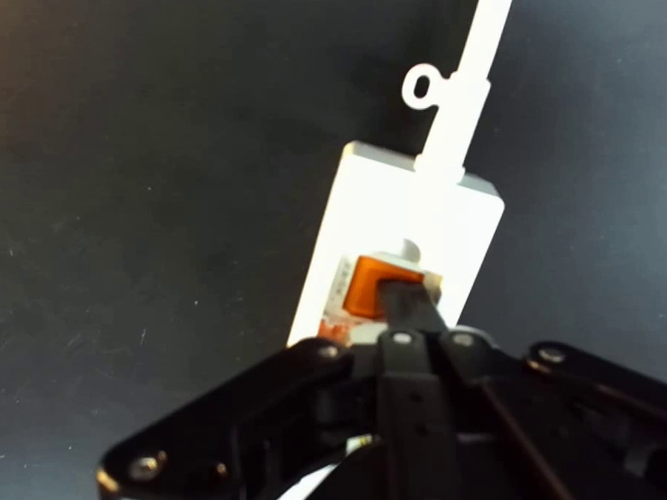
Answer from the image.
Of the spot at pixel [387, 419] and the spot at pixel [406, 363], the one sitting further away is the spot at pixel [406, 363].
Of the spot at pixel [310, 131] and the spot at pixel [462, 242], the one sitting further away is the spot at pixel [310, 131].
Of the spot at pixel [90, 266] and the spot at pixel [408, 276], the one sitting further away is the spot at pixel [90, 266].
